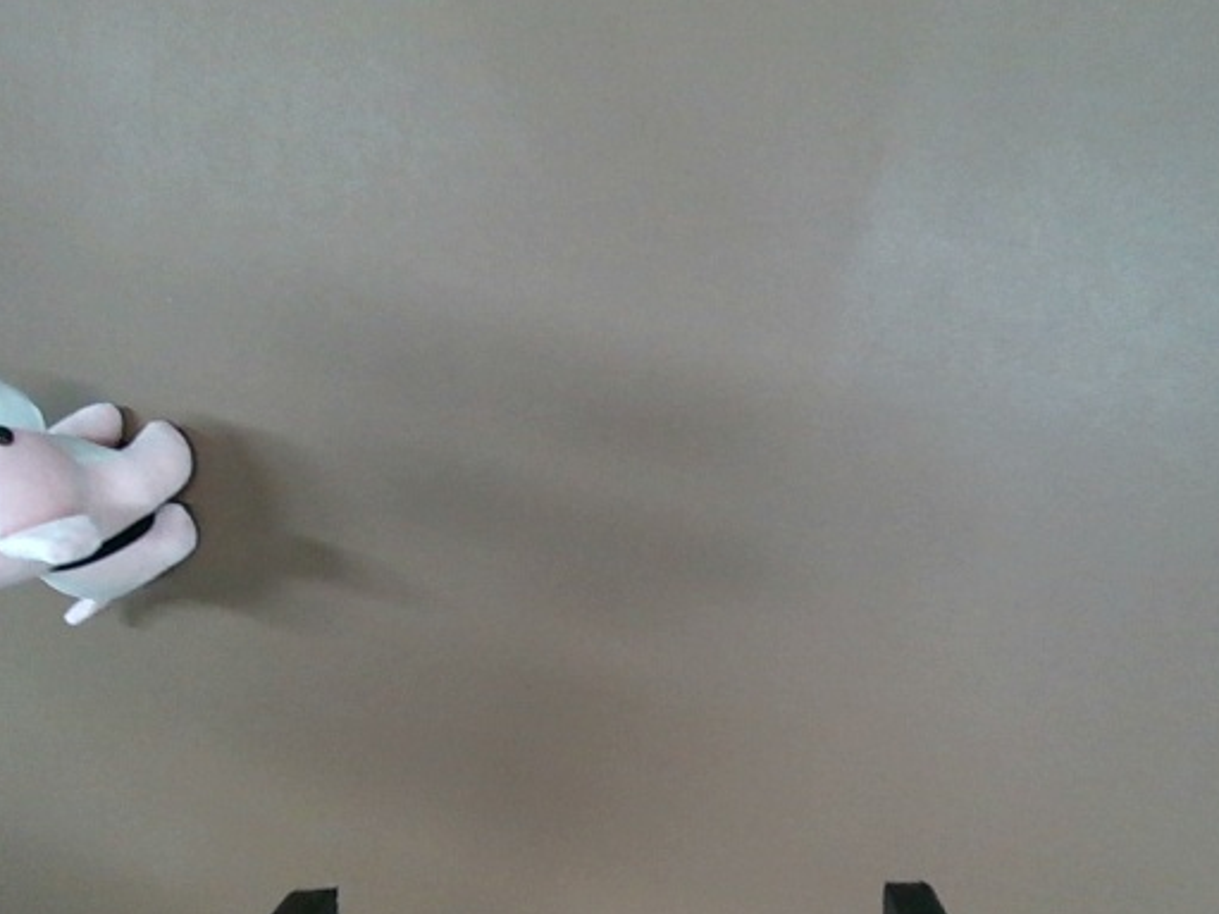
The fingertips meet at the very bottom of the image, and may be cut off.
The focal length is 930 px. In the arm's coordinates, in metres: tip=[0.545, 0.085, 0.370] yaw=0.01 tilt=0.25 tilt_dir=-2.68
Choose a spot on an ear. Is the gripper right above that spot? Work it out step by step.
Ear: at (56, 542)
Where the gripper would land: (799, 524)
Error right in the picture ~ -0.357 m
Error up in the picture ~ 0.007 m
Picture right, in the arm's axes = (cos(yaw), sin(yaw)) = (cos(0.01), sin(0.01)) = (1.000, 0.010)
Picture up, in the arm's axes = (-sin(yaw), cos(yaw)) = (-0.010, 1.000)
Move = error right * picture right + error up * picture up = -0.357 * (1.000, 0.010) + 0.007 * (-0.010, 1.000) = (-0.357, 0.003) m
New position = tip + move = (0.545, 0.085) + (-0.357, 0.003) = (0.188, 0.088) m
Distance to move = sqrt((-0.357)**2 + 0.003**2) = 0.357 m
Lined up (within 0.02 m)? 0.357 >= 0.02, so no
